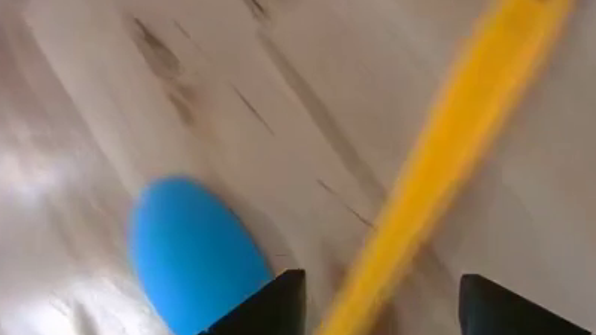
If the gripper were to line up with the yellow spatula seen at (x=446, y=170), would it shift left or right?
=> From what I can see, right.
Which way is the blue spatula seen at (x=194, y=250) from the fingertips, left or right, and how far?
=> Roughly 6 cm left.
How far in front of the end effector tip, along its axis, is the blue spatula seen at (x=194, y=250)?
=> 6 cm in the pointing direction.
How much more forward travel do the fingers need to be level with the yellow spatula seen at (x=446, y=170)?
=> 3 cm.
